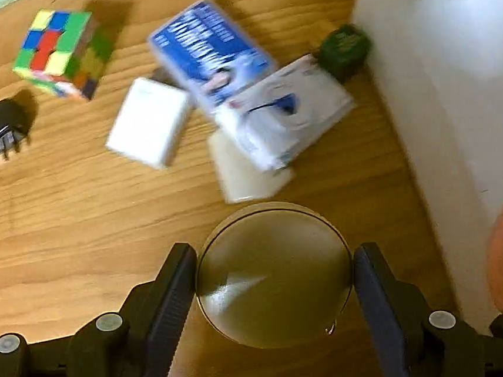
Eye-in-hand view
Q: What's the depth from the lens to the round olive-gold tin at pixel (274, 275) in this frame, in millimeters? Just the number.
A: 109
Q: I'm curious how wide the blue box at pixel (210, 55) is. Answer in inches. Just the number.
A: 2.3
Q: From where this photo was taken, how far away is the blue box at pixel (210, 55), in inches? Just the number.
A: 9.8
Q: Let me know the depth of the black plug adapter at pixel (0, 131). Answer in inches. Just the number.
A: 9.5
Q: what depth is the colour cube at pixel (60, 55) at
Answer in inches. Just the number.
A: 8.8
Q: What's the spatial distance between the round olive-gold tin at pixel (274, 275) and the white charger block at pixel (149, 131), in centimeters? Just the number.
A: 17.0
